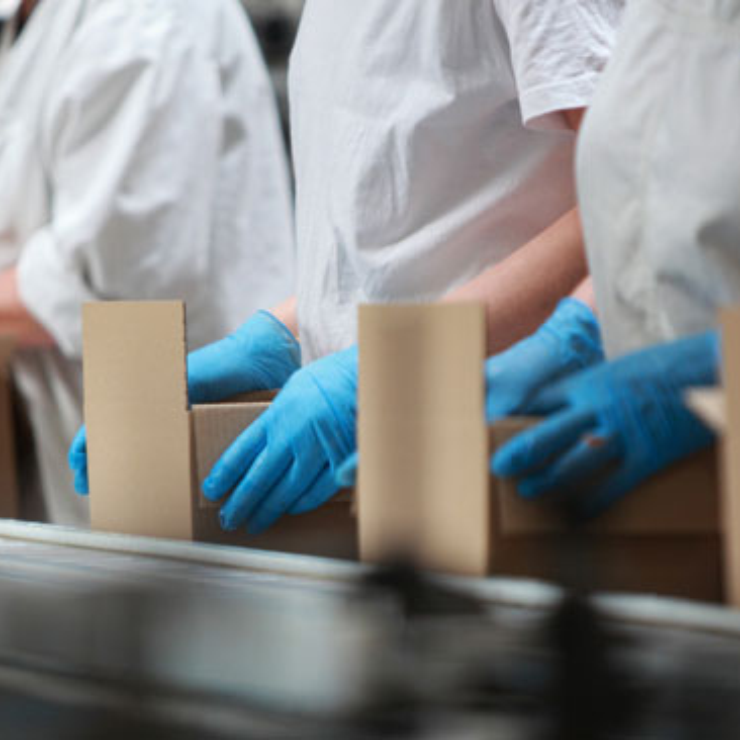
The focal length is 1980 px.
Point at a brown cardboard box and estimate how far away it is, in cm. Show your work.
Position in the image: (461, 488)
Endpoints: (360, 395), (720, 597)
Span in the image = sqrt((720 - 360)^2 + (597 - 395)^2) = 413 px
True span: about 32.4 cm
Depth = focal length * true span / span in the image = 1980 * 32.4 / 413 = 155.3 cm
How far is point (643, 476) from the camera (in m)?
1.50
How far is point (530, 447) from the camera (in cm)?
153.2
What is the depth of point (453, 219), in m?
2.08
